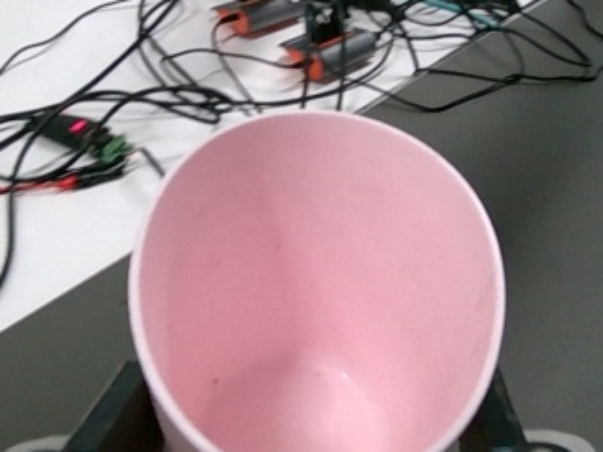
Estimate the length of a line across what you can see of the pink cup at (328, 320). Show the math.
True size ≈ 6.5 cm
Opposite edges: (146, 381), (500, 264)
Size in pixels = √((500 − 146)² + (381 − 264)²) = 373 px
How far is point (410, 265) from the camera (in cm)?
16.0
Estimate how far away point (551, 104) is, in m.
0.79
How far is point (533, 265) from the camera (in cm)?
58.6
